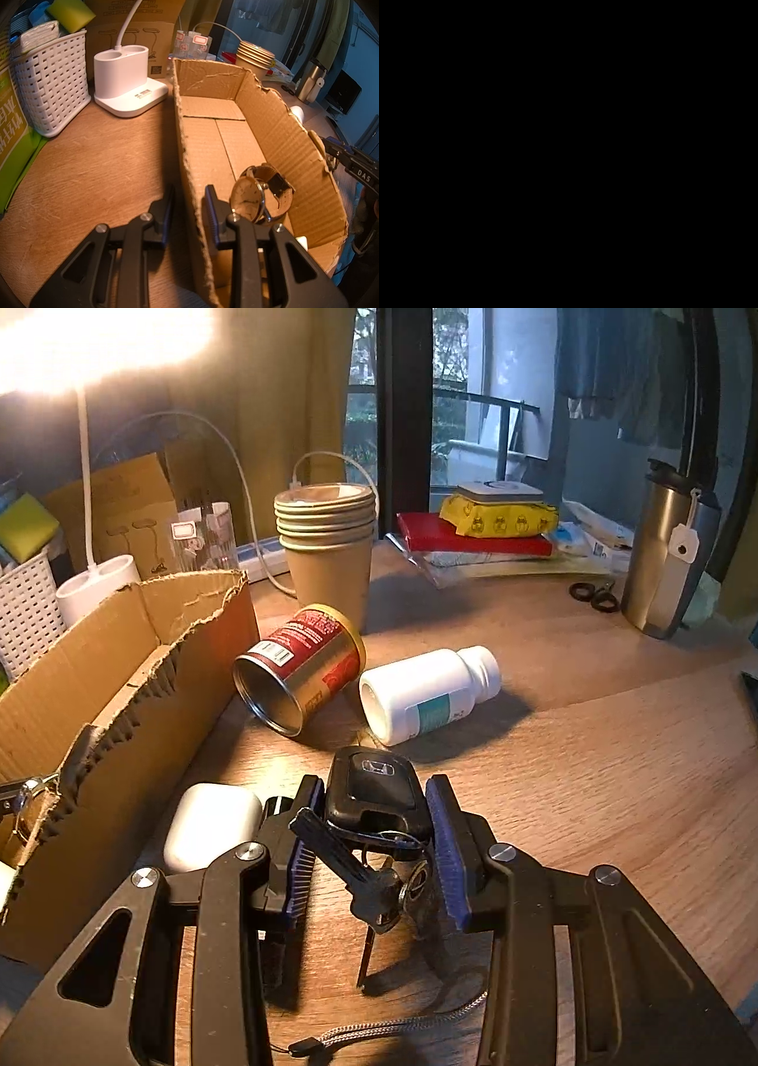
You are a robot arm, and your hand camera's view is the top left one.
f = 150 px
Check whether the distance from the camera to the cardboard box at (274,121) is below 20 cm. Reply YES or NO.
YES
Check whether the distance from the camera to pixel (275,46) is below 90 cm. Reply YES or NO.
NO
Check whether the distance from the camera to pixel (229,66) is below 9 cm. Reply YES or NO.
NO
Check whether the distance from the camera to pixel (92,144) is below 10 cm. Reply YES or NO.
NO
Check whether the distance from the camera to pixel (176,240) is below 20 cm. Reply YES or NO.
YES
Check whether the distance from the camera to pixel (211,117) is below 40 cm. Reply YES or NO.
YES
